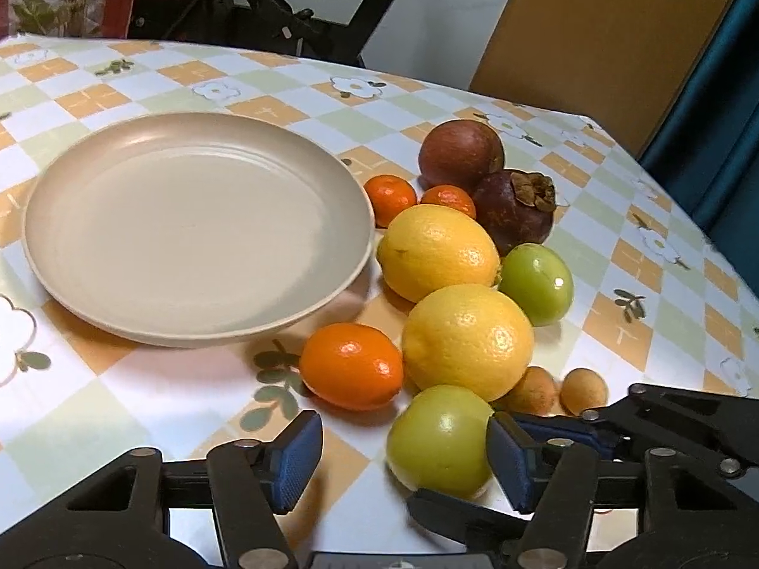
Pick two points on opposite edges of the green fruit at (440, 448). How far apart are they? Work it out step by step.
Actual span ≈ 4.1 cm
Opposite edges: (433, 490), (451, 385)
Apparent span = √((451 - 433)² + (490 - 385)²) = 107 px
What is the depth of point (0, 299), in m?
0.173
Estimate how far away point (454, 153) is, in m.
0.323
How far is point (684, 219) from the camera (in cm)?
54.6
